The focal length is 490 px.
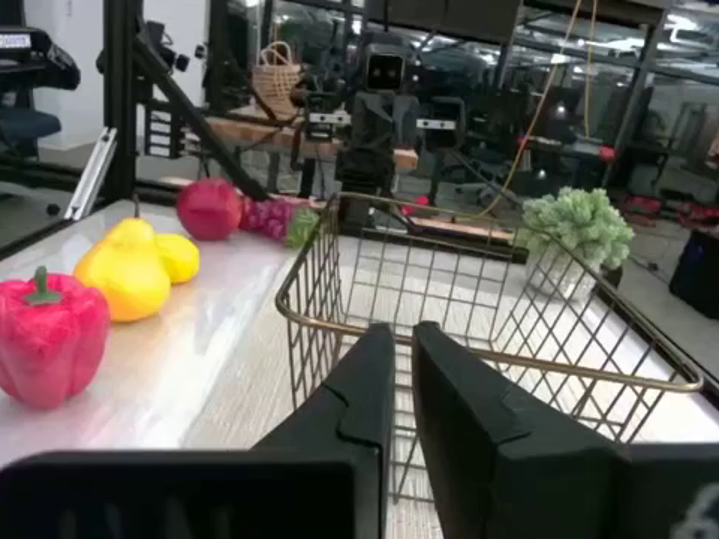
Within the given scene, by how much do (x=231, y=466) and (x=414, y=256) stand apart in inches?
26.61

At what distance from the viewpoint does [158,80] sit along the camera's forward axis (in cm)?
68.6

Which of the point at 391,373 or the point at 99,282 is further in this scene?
the point at 99,282

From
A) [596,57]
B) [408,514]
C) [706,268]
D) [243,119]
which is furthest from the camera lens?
[596,57]

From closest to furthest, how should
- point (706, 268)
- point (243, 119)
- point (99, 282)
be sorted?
point (99, 282) < point (243, 119) < point (706, 268)

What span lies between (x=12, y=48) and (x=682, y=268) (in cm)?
367.7

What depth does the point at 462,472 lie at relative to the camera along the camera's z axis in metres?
0.071

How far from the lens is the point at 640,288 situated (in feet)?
10.696

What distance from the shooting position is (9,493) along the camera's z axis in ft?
0.117

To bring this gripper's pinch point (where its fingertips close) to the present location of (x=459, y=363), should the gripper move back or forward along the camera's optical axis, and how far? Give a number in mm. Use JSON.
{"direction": "back", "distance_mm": 26}

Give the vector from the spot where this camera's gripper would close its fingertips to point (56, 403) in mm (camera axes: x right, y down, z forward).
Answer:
(-208, 69, 206)

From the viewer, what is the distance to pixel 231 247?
2.054 ft

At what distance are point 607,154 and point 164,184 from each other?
14.257 ft

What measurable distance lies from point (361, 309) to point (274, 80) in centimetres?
181.0

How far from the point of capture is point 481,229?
838 mm

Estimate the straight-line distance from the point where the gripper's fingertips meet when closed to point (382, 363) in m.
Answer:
0.028

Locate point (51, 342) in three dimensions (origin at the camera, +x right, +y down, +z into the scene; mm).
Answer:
(-183, 43, 290)

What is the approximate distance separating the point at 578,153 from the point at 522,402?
4736mm

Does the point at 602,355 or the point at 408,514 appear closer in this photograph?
the point at 408,514

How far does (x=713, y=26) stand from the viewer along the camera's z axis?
4.082 m

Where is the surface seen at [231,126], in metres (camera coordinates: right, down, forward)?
(-0.434, -0.486, 1.652)

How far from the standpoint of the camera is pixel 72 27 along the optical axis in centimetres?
320.5

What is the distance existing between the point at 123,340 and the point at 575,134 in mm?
4637

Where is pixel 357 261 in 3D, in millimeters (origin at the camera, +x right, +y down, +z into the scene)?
(-3, -11, 635)

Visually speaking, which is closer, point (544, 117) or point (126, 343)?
point (126, 343)

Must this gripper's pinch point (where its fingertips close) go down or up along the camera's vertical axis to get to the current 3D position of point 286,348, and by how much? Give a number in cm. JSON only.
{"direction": "down", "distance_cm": 5.2}

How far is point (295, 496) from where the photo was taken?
0.117 ft
